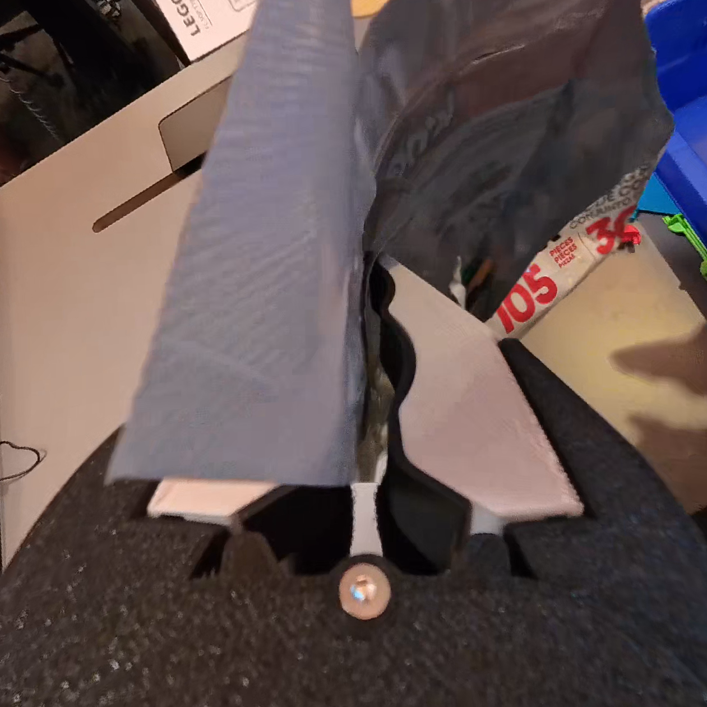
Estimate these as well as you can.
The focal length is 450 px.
* **closer: the surface at (558,466) or the surface at (619,184):** the surface at (558,466)
* **camera-to-surface at (279,437) distance:** 2.7 inches
* **the surface at (662,601) z-depth:** 2.2 inches
* **the surface at (118,161) distance from lens:** 22.0 inches
* **the surface at (233,356) distance from viewpoint:** 2.5 inches
* **the surface at (46,91) distance from lens:** 79.5 inches
* **the surface at (46,91) ↔ the surface at (233,356) distance:** 106.0 inches
